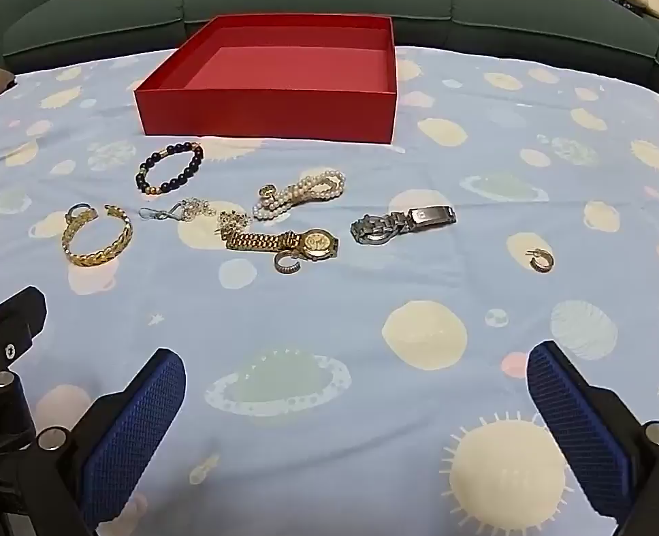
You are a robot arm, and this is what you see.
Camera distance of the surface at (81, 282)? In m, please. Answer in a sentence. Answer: The surface at (81, 282) has a depth from the camera of 0.252 meters.
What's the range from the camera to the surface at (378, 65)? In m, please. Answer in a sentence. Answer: Measured from the camera, the surface at (378, 65) is 0.468 meters away.
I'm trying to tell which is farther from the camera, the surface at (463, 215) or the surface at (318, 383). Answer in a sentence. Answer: Between the surface at (318, 383) and the surface at (463, 215), the one that lies farther from the camera is the surface at (463, 215).
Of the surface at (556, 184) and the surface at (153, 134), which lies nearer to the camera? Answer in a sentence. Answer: Of the surface at (556, 184) and the surface at (153, 134), the shallower in depth is the surface at (556, 184).
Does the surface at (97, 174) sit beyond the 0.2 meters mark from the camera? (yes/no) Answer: Yes
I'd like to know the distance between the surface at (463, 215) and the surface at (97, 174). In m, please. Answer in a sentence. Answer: The Euclidean distance from the surface at (463, 215) to the surface at (97, 174) measures 0.314 meters.
